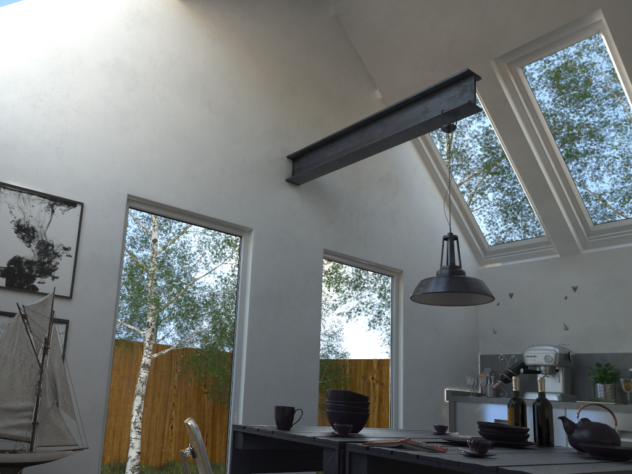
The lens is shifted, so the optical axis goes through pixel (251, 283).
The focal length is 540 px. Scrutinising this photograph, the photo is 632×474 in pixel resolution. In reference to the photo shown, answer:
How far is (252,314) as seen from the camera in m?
3.85

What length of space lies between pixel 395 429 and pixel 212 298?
147cm

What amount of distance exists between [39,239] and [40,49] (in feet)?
3.77

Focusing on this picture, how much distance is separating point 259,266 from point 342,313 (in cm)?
96

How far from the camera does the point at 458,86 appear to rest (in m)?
3.07

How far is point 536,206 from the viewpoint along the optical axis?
477 cm

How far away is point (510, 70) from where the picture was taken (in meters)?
4.33

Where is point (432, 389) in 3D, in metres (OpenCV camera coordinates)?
(1.66, 0.97, 4.91)

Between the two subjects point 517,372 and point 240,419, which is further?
point 517,372

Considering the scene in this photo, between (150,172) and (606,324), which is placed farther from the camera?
(606,324)

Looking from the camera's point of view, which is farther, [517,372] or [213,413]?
[517,372]

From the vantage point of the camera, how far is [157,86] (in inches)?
143

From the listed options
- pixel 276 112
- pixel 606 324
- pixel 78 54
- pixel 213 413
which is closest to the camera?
pixel 78 54

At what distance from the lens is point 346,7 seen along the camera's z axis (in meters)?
4.70

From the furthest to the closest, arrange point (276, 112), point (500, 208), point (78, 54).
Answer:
point (500, 208) → point (276, 112) → point (78, 54)

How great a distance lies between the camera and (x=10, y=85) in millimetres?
3064

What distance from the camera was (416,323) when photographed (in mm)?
4896

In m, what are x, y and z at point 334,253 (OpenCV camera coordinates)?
(0.70, -0.25, 4.46)

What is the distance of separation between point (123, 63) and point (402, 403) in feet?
11.3

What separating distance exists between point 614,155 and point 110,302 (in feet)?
13.3

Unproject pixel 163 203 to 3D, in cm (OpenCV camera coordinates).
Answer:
(-56, -52, 354)

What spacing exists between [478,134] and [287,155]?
1915 mm

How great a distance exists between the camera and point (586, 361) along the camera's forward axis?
4.59m
